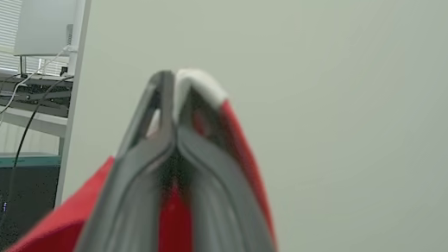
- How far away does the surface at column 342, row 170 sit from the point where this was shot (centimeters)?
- 65.4 cm
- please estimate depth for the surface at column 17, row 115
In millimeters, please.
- 1281 mm
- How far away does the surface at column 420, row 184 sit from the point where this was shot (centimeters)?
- 59.9 cm
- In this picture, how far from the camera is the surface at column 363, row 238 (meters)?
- 0.632 m
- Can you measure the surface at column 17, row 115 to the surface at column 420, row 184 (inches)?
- 44.7 in
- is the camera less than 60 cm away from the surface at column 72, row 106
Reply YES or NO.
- NO
